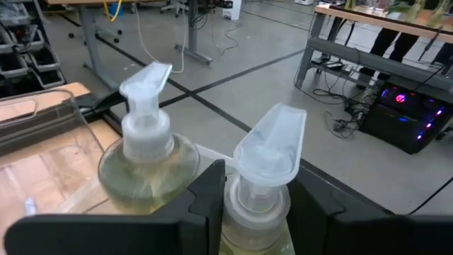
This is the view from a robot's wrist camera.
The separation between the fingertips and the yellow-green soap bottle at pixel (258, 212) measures 3.1 centimeters.
